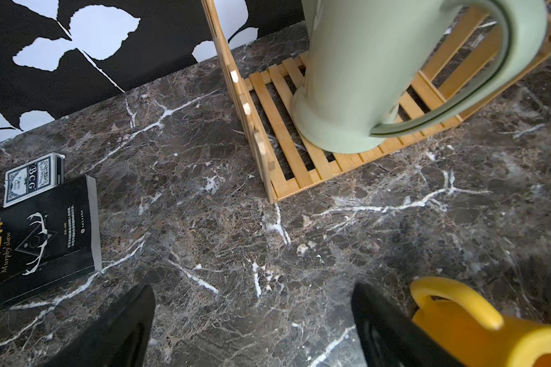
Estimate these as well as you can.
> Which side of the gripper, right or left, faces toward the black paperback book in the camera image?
left
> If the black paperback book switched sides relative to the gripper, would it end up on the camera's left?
no
